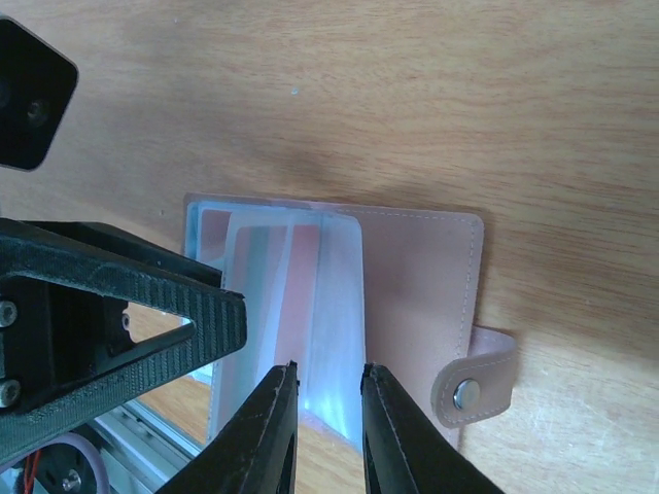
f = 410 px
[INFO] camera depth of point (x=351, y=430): 16.4 centimetres
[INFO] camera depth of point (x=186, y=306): 11.6 centimetres
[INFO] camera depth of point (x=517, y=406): 14.3 centimetres
